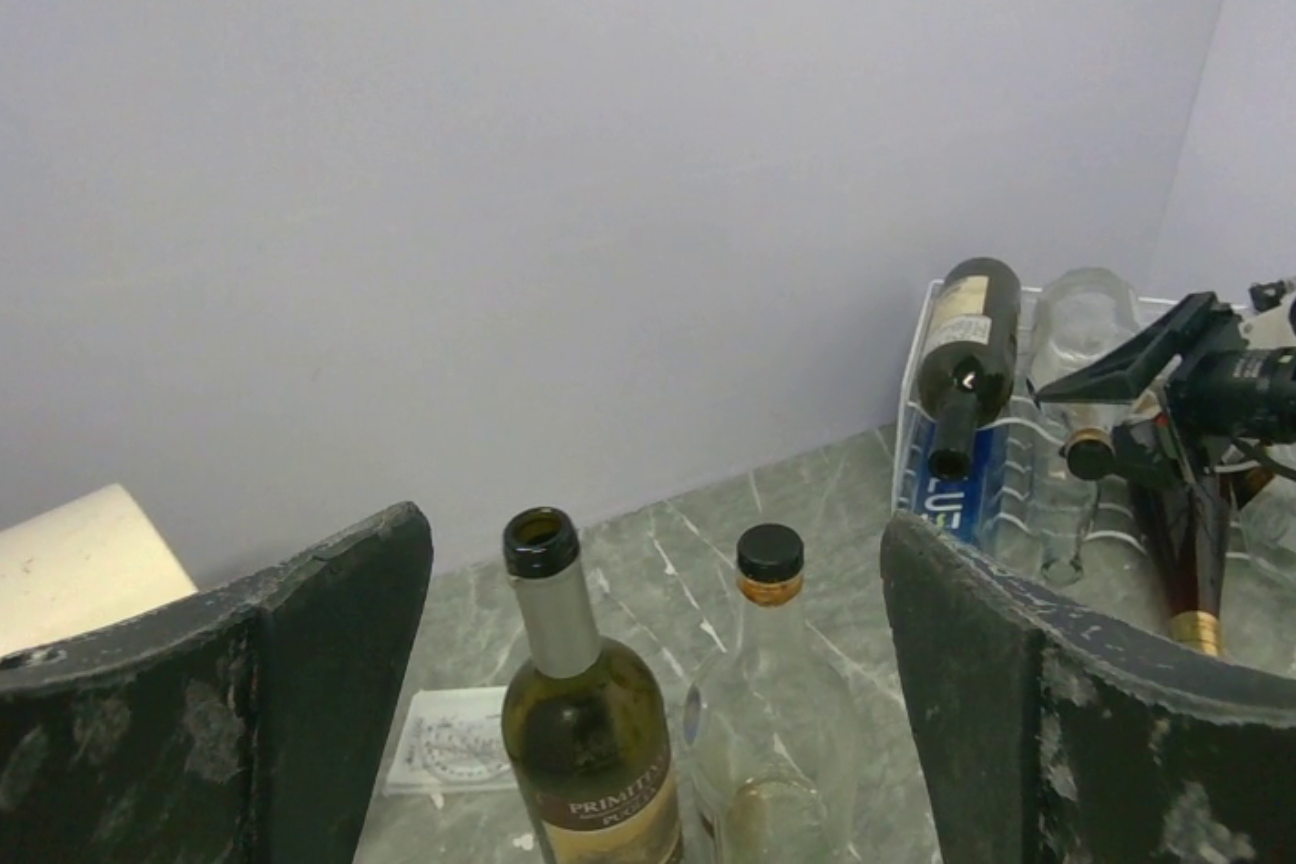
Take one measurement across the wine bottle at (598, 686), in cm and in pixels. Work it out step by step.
True span ~ 6.8 cm
Edge pixels: (503, 701), (654, 678)
Span in the image = sqrt((654 - 503)**2 + (701 - 678)**2) = 153 px
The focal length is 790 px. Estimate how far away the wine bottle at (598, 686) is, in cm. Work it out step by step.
Distance = focal length * true span / span in the image = 790 * 6.8 / 153 = 35.1 cm
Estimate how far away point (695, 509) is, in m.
0.747
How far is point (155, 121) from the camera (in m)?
0.470
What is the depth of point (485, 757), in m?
0.539
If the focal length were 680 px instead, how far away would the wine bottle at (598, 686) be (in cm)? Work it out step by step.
Distance = focal length * true span / span in the image = 680 * 6.8 / 153 = 30.2 cm
